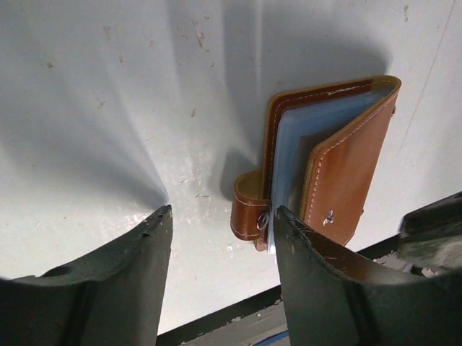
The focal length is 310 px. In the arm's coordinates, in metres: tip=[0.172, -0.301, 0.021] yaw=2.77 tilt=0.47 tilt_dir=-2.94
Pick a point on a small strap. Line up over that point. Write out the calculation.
Small strap: pixel (250, 205)
Spot straight below the gripper: (212, 196)
Offset right in the image: about 0.010 m
Offset up in the image: about 0.006 m, ignoring height (the point only appears below the landing spot because of the viewpoint)
Image right, in the arm's axes = (cos(yaw), sin(yaw)) = (cos(2.77), sin(2.77)) = (-0.932, 0.363)
Image up, in the arm's axes = (-sin(yaw), cos(yaw)) = (-0.363, -0.932)
Move = offset right * image right + offset up * image up = 0.010 * (-0.932, 0.363) + 0.006 * (-0.363, -0.932) = (-0.011, -0.002) m
Goal = tip + move = (0.172, -0.301) + (-0.011, -0.002) = (0.161, -0.303) m
Distance to move = sqrt((-0.011)^2 + (-0.002)^2) = 0.011 m
Lined up before moving (within 0.02 m)? 0.011 < 0.02, so yes
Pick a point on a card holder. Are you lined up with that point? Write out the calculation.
Card holder: pixel (326, 119)
Spot straight below the gripper: (212, 196)
Offset right in the image: about 0.049 m
Offset up in the image: about 0.042 m
Image right, in the arm's axes = (cos(yaw), sin(yaw)) = (cos(2.77), sin(2.77)) = (-0.932, 0.363)
Image up, in the arm's axes = (-sin(yaw), cos(yaw)) = (-0.363, -0.932)
Move = offset right * image right + offset up * image up = 0.049 * (-0.932, 0.363) + 0.042 * (-0.363, -0.932) = (-0.061, -0.021) m
Goal = tip + move = (0.172, -0.301) + (-0.061, -0.021) = (0.111, -0.322) m
Distance to move = sqrt((-0.061)^2 + (-0.021)^2) = 0.065 m
Lined up (within 0.02 m)? 0.065 >= 0.02, so no
